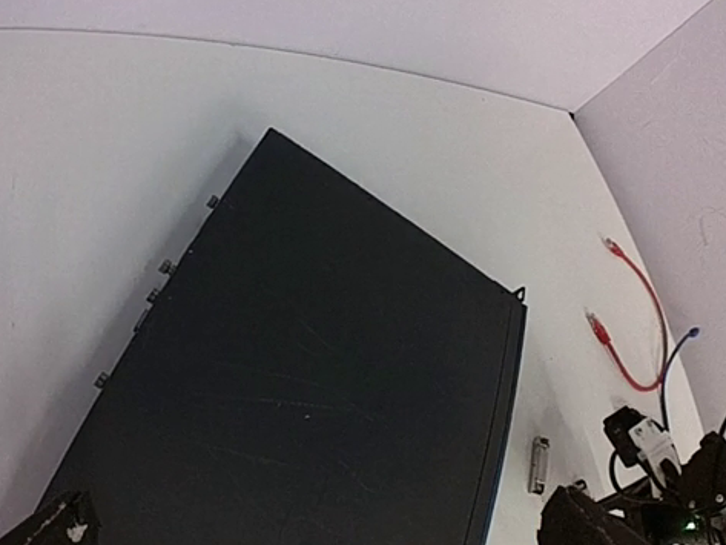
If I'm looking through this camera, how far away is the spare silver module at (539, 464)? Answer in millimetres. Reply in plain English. Seen from the camera, the spare silver module at (539, 464) lies at a depth of 465 mm.
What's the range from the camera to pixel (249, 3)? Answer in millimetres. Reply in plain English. Relative to the camera, pixel (249, 3) sits at a depth of 459 mm.
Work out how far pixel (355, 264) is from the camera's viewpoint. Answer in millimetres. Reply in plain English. The distance from the camera to pixel (355, 264) is 399 mm.
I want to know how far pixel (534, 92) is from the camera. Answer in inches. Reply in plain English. The range from the camera to pixel (534, 92) is 31.0 in.
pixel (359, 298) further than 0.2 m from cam Yes.
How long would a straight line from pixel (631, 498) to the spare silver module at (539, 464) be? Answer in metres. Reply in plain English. From pixel (631, 498) to the spare silver module at (539, 464) it is 0.098 m.
